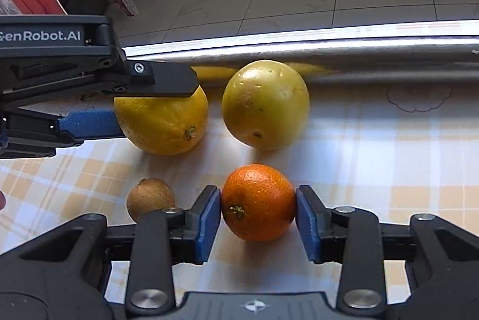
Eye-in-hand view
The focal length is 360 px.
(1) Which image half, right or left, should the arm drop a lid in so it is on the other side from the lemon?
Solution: right
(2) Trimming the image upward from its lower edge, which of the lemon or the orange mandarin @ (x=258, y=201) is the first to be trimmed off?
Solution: the orange mandarin
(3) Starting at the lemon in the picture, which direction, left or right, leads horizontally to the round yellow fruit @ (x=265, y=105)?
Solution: right
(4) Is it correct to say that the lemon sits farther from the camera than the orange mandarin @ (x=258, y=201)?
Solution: yes
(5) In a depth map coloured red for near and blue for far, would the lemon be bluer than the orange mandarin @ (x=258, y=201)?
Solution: yes
